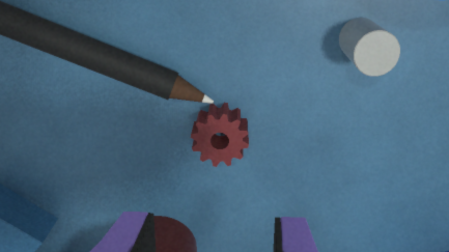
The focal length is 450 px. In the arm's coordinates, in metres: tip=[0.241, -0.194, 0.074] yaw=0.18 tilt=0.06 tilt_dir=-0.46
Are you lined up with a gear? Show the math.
Gear: pixel (220, 143)
Spot straight below the gripper: (226, 98)
Gap right in the picture ≈ -0.003 m
Gap up in the picture ≈ -0.024 m
Picture right, in the arm's axes = (cos(yaw), sin(yaw)) = (cos(0.18), sin(0.18)) = (0.984, 0.179)
Picture up, in the arm's axes = (-sin(yaw), cos(yaw)) = (-0.179, 0.984)
Move = gap right × picture right + gap up × picture up = -0.003 × (0.984, 0.179) + (-0.024) × (-0.179, 0.984) = (0.001, -0.024) m
Target = tip + move = (0.241, -0.194) + (0.001, -0.024) = (0.242, -0.218) m
Length of the move = √(0.001² + (-0.024)²) = 0.024 m
Lined up (within 0.02 m)? 0.024 ≥ 0.02, so no
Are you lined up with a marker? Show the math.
Marker: pixel (69, 45)
Spot straight below the gripper: (226, 98)
Gap right in the picture ≈ -0.079 m
Gap up in the picture ≈ 0.033 m
Picture right, in the arm's axes = (cos(yaw), sin(yaw)) = (cos(0.18), sin(0.18)) = (0.984, 0.179)
Picture up, in the arm's axes = (-sin(yaw), cos(yaw)) = (-0.179, 0.984)
Move = gap right × picture right + gap up × picture up = -0.079 × (0.984, 0.179) + 0.033 × (-0.179, 0.984) = (-0.084, 0.018) m
Target = tip + move = (0.241, -0.194) + (-0.084, 0.018) = (0.157, -0.176) m
Length of the move = √((-0.084)² + 0.018²) = 0.086 m
Lined up (within 0.02 m)? 0.086 ≥ 0.02, so no
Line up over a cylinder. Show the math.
Cylinder: pixel (369, 47)
Spot straight below the gripper: (226, 98)
Gap right in the picture ≈ 0.069 m
Gap up in the picture ≈ 0.039 m
Picture right, in the arm's axes = (cos(yaw), sin(yaw)) = (cos(0.18), sin(0.18)) = (0.984, 0.179)
Picture up, in the arm's axes = (-sin(yaw), cos(yaw)) = (-0.179, 0.984)
Move = gap right × picture right + gap up × picture up = 0.069 × (0.984, 0.179) + 0.039 × (-0.179, 0.984) = (0.061, 0.051) m
Target = tip + move = (0.241, -0.194) + (0.061, 0.051) = (0.302, -0.143) m
Length of the move = √(0.061² + 0.051²) = 0.080 m
Already lined up (within 0.02 m)? 0.080 ≥ 0.02, so no
